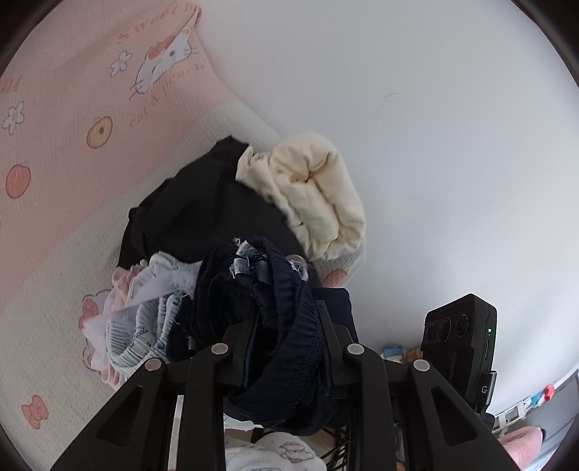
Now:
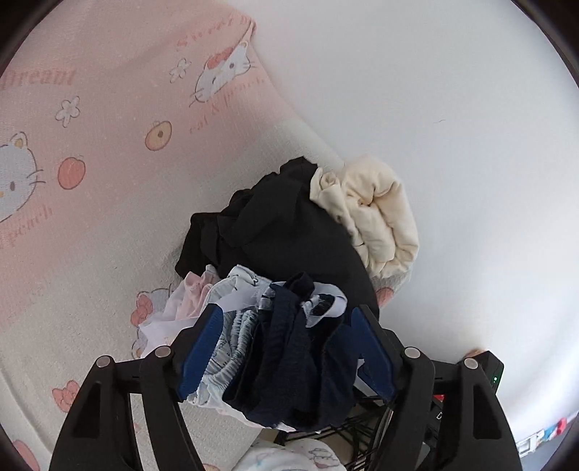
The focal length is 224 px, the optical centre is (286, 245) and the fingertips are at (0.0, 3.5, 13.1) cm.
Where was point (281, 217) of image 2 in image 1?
[199, 200]
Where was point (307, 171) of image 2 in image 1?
[235, 151]
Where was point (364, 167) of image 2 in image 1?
[295, 140]
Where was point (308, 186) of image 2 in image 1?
[235, 166]
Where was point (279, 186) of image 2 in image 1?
[199, 167]
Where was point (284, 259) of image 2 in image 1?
[207, 245]
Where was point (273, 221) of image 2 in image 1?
[190, 205]
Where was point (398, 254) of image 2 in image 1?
[344, 233]
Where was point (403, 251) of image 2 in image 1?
[349, 229]
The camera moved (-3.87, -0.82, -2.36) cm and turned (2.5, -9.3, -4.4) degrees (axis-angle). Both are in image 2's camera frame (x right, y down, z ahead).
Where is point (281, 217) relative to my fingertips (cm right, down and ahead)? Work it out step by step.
Match in image 1: (199, 200)
Lens distortion: too large to triangulate
Depth: about 21.5 cm
Right of the camera = (x - centre x) * depth / focal length = (281 - 286) * 21.5 / 224 = -0.5 cm
Down from the camera = (y - centre y) * depth / focal length = (217 - 245) * 21.5 / 224 = -2.7 cm
Offset = (right, down, depth) - fingertips = (-0.5, -2.7, 21.5) - (0.0, 3.5, 13.1) = (-0.5, -6.2, 8.4) cm
Between the fingers? no
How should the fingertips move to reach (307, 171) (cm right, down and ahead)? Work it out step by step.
Match in image 1: (235, 151)
Lens distortion: too large to triangulate
Depth: about 26.2 cm
Right of the camera: about 2.5 cm
Down from the camera: about -8.9 cm
Offset = (right, down, depth) - fingertips = (2.5, -8.9, 26.2) - (0.0, 3.5, 13.1) = (2.5, -12.4, 13.1) cm
Between the fingers? no
